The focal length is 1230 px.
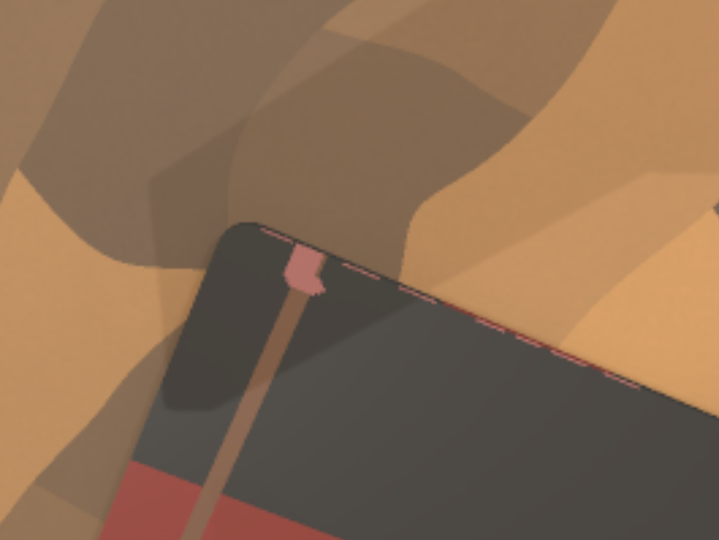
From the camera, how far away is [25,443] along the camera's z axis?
0.130 meters

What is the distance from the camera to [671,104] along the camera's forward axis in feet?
0.355

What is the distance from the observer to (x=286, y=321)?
0.394 feet

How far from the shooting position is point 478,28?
10.7 centimetres
